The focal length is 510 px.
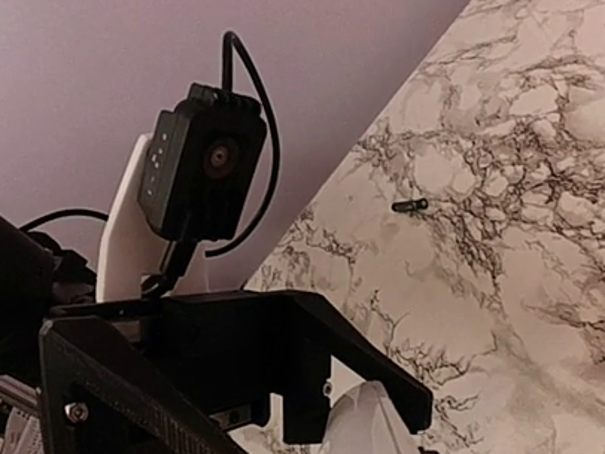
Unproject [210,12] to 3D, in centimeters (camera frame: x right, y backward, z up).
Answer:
(-12.8, -65.2, 29.1)

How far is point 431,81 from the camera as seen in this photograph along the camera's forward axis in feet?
2.03

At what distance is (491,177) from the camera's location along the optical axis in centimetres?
43.0

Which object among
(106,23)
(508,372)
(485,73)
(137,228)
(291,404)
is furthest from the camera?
(106,23)

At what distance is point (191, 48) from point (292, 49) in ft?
0.47

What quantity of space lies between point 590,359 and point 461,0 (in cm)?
66.8

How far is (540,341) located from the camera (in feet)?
0.99

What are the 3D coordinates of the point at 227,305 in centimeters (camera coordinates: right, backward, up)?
(-2.9, -19.4, -3.0)

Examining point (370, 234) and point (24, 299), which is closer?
point (24, 299)

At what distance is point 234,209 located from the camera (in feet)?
0.62

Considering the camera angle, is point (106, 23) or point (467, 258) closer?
point (467, 258)

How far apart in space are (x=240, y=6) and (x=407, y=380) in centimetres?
62.0

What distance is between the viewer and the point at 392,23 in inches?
28.83

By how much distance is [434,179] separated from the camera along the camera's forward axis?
0.50m

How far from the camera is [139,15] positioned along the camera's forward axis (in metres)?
0.62

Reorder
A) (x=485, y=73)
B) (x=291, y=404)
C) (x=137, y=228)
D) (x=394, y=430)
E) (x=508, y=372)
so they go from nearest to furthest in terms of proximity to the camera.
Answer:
(x=394, y=430)
(x=137, y=228)
(x=291, y=404)
(x=508, y=372)
(x=485, y=73)

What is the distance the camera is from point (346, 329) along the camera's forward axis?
0.636 ft

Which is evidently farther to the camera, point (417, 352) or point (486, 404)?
point (417, 352)

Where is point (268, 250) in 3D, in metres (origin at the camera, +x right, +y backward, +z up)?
(-0.050, -0.766, -0.035)

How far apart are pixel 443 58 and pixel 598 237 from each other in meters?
0.40

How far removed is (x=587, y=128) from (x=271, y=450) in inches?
15.77

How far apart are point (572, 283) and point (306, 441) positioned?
0.21m

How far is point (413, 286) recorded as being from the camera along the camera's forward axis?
0.43 metres
